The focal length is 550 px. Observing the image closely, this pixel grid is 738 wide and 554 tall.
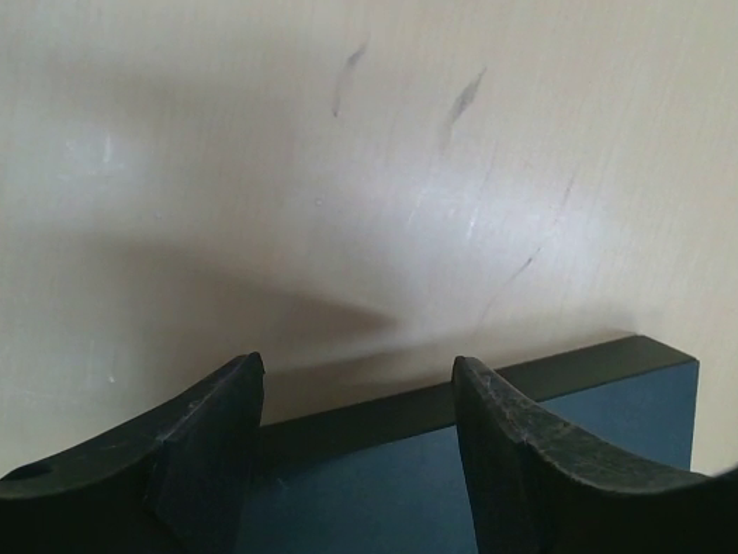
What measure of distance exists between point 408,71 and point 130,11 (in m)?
0.069

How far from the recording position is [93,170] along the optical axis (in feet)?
0.444

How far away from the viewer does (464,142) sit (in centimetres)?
15.9

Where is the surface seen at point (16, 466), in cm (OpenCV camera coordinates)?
(-9.4, 5.0, 14.4)

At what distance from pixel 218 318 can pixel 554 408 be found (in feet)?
0.328

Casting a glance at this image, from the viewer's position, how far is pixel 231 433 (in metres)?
0.117

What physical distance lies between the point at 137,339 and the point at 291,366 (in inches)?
1.67

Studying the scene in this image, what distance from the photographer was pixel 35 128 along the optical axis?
13.0cm

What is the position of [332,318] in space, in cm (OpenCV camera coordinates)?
(-1.1, 1.2, 15.9)

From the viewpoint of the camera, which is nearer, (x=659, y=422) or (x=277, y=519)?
(x=277, y=519)

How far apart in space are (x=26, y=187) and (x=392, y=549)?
0.133 meters

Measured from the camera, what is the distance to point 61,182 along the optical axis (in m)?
0.134

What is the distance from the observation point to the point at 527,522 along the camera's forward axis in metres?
0.075

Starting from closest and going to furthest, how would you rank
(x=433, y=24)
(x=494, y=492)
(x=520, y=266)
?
(x=494, y=492)
(x=433, y=24)
(x=520, y=266)

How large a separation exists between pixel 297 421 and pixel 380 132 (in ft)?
0.280

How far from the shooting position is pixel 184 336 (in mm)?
149

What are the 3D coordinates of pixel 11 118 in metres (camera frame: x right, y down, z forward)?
(-0.082, -0.036, 0.129)

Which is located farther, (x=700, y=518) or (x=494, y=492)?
(x=494, y=492)

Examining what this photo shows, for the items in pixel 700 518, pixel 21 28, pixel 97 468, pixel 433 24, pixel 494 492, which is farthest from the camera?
pixel 433 24

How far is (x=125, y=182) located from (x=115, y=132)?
0.038ft

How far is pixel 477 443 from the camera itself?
4.49 inches

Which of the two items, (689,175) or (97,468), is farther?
(689,175)

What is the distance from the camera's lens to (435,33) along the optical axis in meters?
0.151
